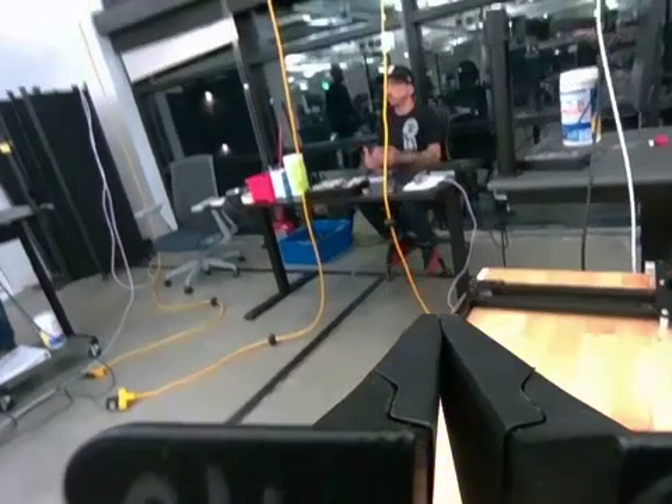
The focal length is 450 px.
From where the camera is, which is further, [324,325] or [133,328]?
[133,328]

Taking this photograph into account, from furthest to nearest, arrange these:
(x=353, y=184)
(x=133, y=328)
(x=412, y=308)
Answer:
(x=133, y=328), (x=412, y=308), (x=353, y=184)

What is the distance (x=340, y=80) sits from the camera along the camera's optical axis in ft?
12.27

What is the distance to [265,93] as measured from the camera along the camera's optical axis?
3.91 meters

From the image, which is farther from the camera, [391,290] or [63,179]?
[63,179]

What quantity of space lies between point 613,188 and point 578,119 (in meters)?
0.41

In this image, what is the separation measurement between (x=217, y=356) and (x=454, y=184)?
63.27 inches

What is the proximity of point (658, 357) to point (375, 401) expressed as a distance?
692 millimetres

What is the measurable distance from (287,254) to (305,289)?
0.47m

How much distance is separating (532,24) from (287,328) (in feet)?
6.95

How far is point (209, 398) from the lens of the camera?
2247 mm

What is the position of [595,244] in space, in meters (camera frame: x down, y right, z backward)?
(-0.049, 1.648, -2.715)

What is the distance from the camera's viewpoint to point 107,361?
2875 mm

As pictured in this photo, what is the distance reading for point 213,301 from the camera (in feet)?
11.18

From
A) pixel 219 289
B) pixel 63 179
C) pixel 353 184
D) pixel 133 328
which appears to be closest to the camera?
pixel 353 184

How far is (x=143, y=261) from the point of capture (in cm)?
458.3

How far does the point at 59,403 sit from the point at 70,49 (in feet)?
10.48

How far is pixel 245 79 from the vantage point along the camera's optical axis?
150.16 inches

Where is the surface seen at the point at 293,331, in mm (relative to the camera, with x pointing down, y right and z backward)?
(465, -243, -2700)

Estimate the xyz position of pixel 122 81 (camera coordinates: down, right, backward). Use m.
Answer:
(-1.617, -2.014, -4.537)

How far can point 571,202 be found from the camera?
3.240 feet

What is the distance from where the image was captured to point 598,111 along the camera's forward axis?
3.922 feet

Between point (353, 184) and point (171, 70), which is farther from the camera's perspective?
point (171, 70)
